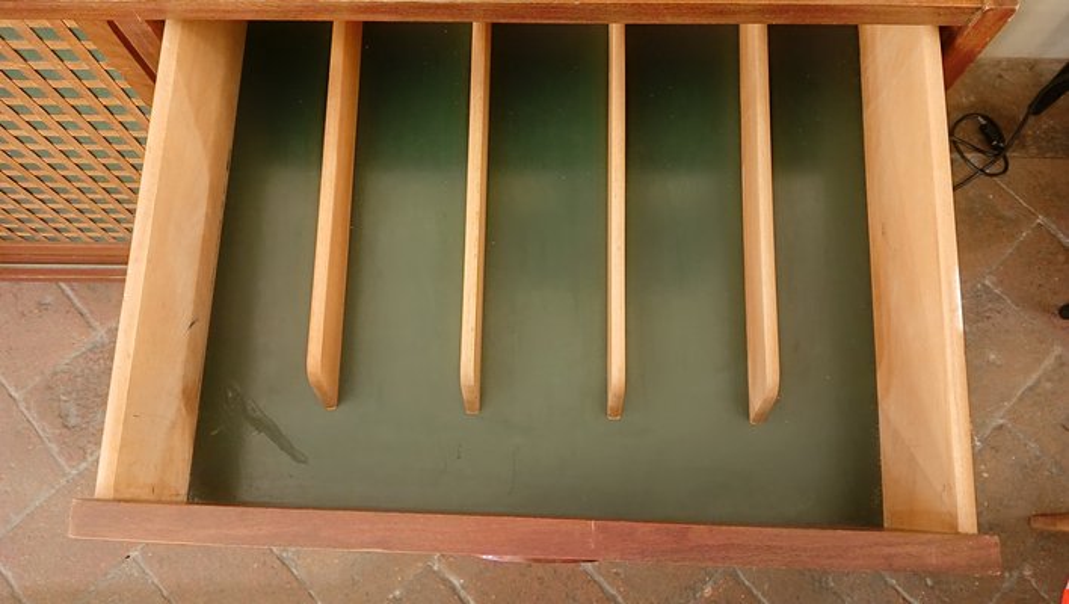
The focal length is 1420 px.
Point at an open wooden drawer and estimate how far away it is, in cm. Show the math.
Pixel: (585, 497)
Edges: (124, 316), (962, 346)
Size in the image = √((962 - 124)² + (346 - 316)²) = 839 px
Real size ≈ 69.4 cm
Distance = focal length · real size / size in the image = 1420 · 69.4 / 839 = 117.5 cm
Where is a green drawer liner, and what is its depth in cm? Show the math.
Pixel: (547, 283)
Edges: (221, 283), (867, 289)
Size in the image = √((867 - 221)² + (289 - 283)²) = 646 px
Real size ≈ 56.8 cm
Distance = focal length · real size / size in the image = 1420 · 56.8 / 646 = 124.9 cm
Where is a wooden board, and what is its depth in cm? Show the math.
Pixel: (538, 538)
Edges: (77, 523), (998, 553)
Size in the image = √((998 - 77)² + (553 - 523)²) = 921 px
Real size ≈ 69.4 cm
Distance = focal length · real size / size in the image = 1420 · 69.4 / 921 = 107.0 cm
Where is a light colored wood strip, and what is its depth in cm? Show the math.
Pixel: (915, 284)
Edges: (897, 26), (933, 529)
Size in the image = √((933 - 897)² + (529 - 26)²) = 504 px
Real size ≈ 41.0 cm
Distance = focal length · real size / size in the image = 1420 · 41.0 / 504 = 115.5 cm
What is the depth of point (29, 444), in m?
1.819
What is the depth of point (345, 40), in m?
1.224
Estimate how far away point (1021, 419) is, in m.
1.812
